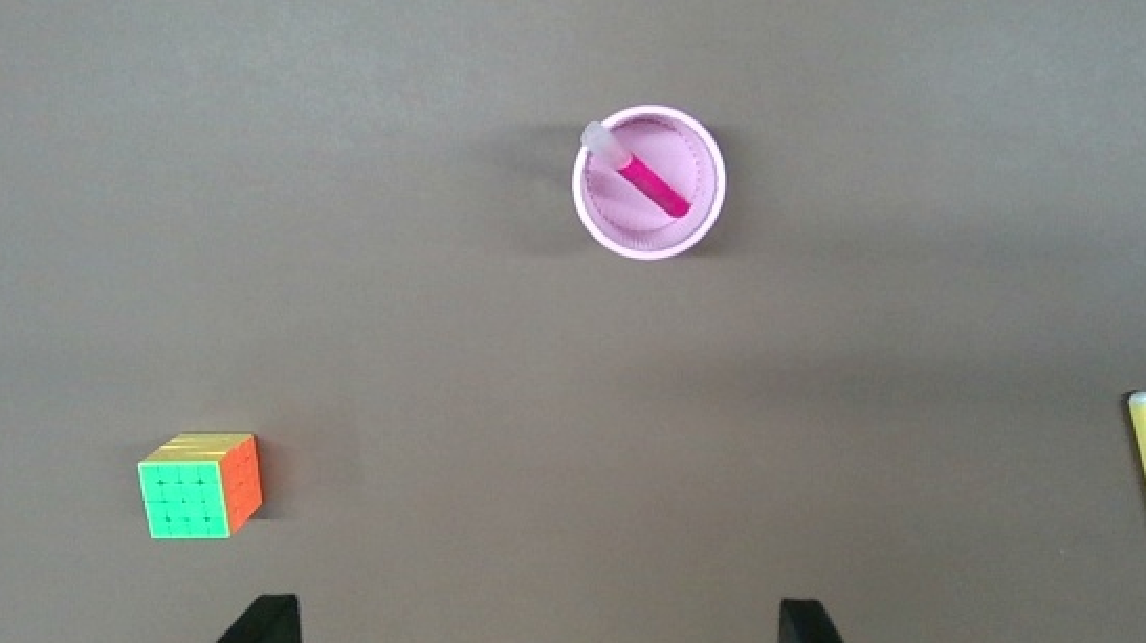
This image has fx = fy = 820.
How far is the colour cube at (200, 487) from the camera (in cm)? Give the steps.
Physical size ≈ 7.7 cm
Edge pixels: (200, 434), (200, 537)
Apparent size = 537 − 434 = 103 px
Distance from the camera = focal length × physical size / apparent size = 820 × 7.7 / 103 = 61.3 cm
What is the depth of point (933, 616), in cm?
64.3
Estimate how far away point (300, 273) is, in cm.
59.0
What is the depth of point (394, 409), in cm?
61.3
